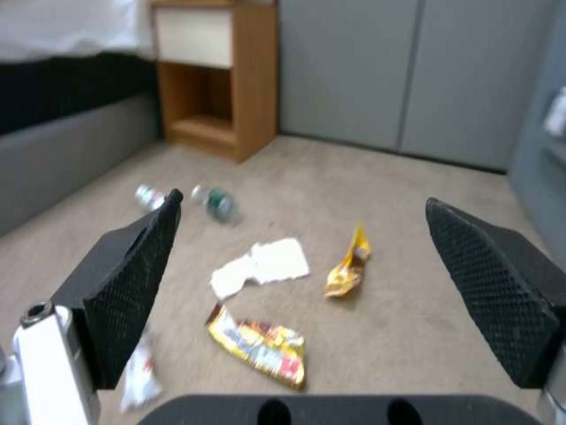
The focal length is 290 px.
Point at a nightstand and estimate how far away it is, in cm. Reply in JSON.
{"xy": [217, 45], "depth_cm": 96.5}
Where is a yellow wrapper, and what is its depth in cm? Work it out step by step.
Pixel: (272, 349)
Edge pixels: (210, 315), (303, 365)
Size in the image = √((303 − 210)² + (365 − 315)²) = 106 px
Real size ≈ 18.4 cm
Depth = focal length × real size ÷ size in the image = 290 × 18.4 ÷ 106 = 50.3 cm
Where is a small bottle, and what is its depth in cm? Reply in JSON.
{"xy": [219, 204], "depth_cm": 78.2}
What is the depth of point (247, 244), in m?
0.738
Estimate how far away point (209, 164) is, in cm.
109.6
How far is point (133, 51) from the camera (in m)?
0.997
